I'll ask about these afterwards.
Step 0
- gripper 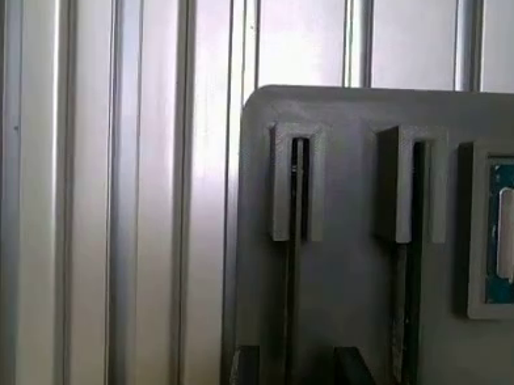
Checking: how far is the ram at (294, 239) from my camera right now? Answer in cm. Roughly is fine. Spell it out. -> fifteen centimetres
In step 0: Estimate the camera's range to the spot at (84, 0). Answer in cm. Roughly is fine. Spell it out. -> eighteen centimetres
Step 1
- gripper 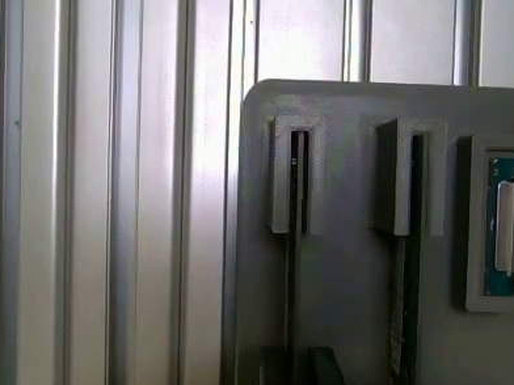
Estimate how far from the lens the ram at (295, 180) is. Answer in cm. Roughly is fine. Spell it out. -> fifteen centimetres
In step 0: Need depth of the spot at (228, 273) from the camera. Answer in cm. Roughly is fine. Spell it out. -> eighteen centimetres
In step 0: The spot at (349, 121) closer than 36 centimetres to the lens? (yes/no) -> yes
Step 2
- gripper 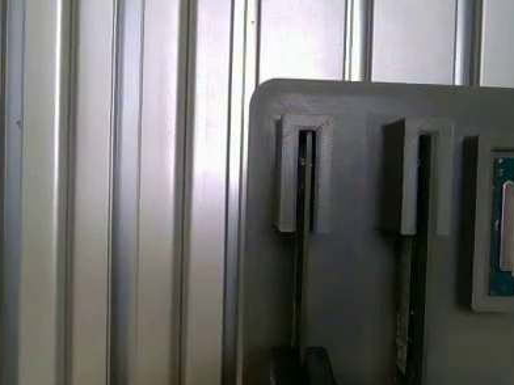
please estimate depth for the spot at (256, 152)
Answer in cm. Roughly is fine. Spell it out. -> seventeen centimetres
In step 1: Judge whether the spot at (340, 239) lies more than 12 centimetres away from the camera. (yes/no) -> yes
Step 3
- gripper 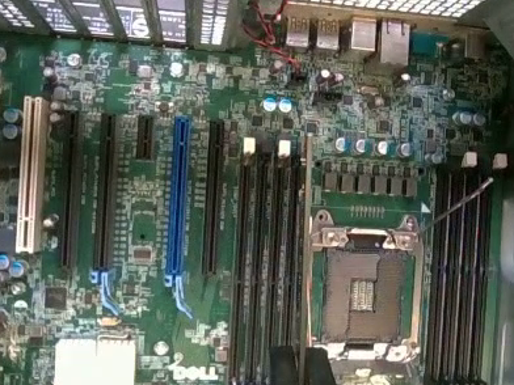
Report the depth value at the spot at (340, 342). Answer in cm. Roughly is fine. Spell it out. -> thirty-one centimetres
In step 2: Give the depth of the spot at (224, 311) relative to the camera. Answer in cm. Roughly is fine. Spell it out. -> eighteen centimetres
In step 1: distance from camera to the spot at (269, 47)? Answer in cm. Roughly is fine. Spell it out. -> eighteen centimetres
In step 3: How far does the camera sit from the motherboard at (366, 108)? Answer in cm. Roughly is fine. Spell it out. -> thirty-two centimetres
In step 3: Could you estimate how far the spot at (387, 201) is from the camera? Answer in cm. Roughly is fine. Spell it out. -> thirty-two centimetres
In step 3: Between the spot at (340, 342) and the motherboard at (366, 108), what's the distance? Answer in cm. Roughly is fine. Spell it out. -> fourteen centimetres
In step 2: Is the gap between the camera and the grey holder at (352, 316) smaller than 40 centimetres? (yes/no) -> yes
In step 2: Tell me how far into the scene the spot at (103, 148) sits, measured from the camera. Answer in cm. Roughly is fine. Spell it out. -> eighteen centimetres
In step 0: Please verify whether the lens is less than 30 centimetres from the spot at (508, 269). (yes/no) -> yes
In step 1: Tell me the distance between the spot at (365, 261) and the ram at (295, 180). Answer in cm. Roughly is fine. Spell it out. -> four centimetres
